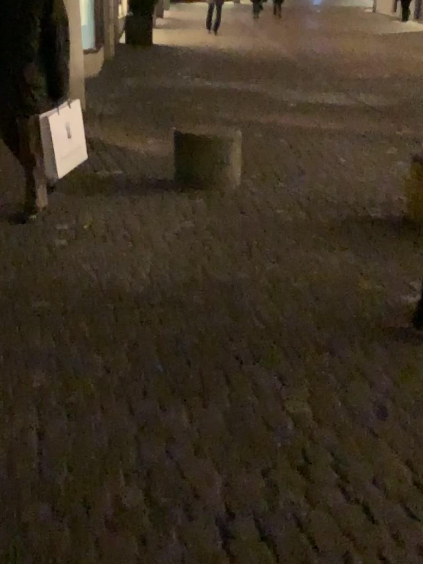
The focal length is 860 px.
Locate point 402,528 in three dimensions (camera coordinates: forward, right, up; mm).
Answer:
(2225, 489, -631)

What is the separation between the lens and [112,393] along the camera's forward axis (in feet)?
9.62

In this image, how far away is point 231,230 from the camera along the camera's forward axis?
496 cm

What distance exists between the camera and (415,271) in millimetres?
4335

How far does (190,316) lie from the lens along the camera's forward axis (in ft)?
12.0

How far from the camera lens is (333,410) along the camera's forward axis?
2.84m

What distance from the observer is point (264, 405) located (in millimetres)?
2859

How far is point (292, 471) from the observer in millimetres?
2474

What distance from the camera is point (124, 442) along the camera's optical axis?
2.61 meters

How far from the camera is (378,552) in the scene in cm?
212

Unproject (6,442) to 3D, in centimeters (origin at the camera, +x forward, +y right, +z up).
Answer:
(260, -62, -49)
